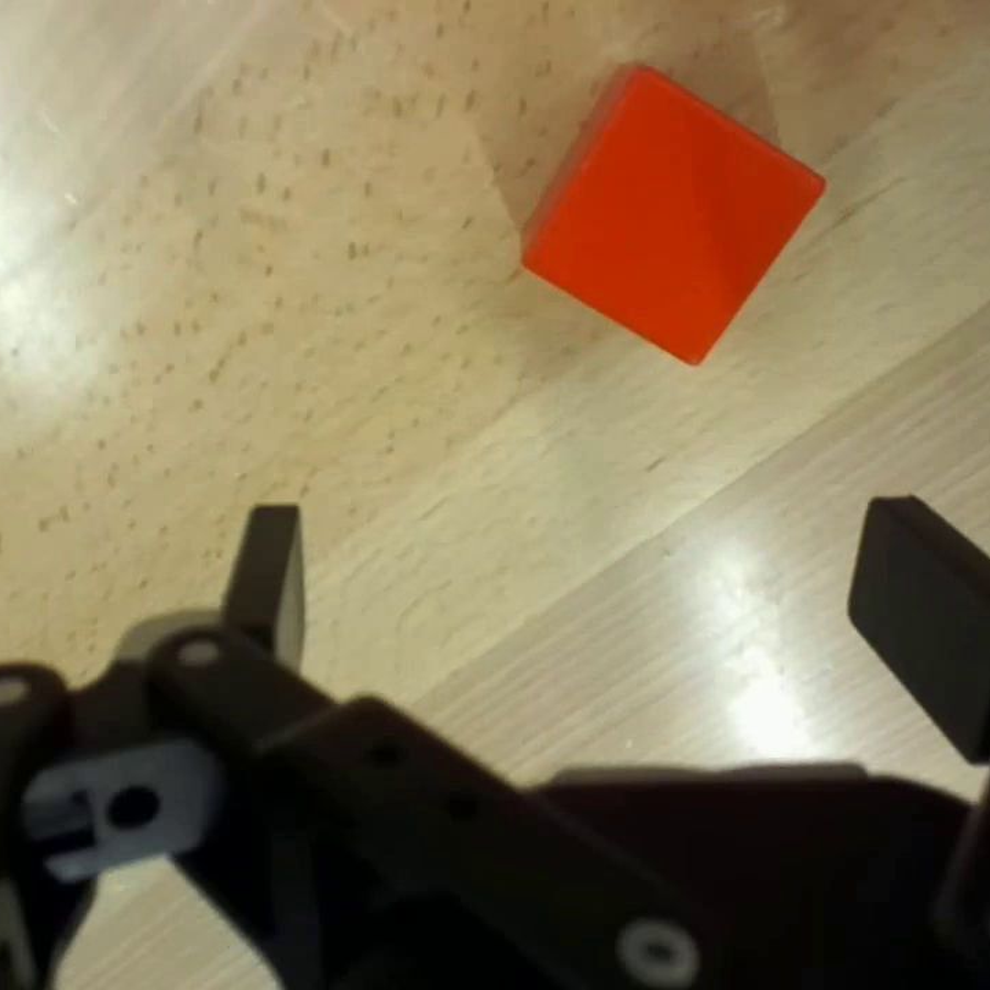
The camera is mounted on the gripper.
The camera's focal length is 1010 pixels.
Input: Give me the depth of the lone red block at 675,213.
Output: 166 mm
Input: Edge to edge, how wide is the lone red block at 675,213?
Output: 39 mm
